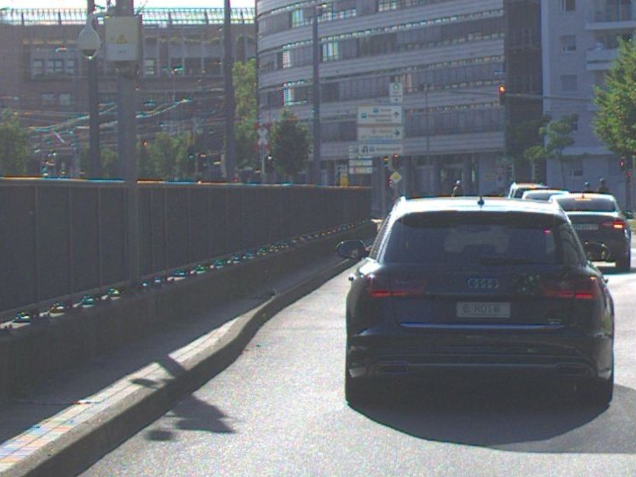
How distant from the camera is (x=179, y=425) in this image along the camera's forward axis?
19.0 metres

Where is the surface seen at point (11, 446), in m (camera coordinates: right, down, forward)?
(-1.59, 1.08, 15.78)

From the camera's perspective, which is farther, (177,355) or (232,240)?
(232,240)

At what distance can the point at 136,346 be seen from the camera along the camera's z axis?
24411 millimetres

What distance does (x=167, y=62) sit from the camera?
27.4 meters

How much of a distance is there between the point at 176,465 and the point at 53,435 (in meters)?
0.69

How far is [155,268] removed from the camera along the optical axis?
2713 cm

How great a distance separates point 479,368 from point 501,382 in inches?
10.3

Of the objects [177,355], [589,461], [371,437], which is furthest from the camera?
[177,355]

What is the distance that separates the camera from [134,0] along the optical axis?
27.3 metres

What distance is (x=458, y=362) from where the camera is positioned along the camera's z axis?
63.4ft

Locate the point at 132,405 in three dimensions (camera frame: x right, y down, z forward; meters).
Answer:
(-1.14, 1.01, 18.51)

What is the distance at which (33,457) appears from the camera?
15.2 meters

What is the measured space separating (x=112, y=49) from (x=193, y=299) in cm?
268

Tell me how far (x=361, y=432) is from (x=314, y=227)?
3134 centimetres

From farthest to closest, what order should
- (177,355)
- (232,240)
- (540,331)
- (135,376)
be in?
(232,240) → (177,355) → (135,376) → (540,331)

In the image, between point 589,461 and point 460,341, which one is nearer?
point 589,461

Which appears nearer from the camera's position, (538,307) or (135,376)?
(538,307)

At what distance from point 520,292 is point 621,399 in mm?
1218

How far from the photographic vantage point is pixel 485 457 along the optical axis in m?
17.0

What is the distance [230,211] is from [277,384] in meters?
12.1

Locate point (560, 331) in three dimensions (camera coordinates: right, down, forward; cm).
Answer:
(157, 60, 1936)

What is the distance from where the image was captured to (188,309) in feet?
93.0
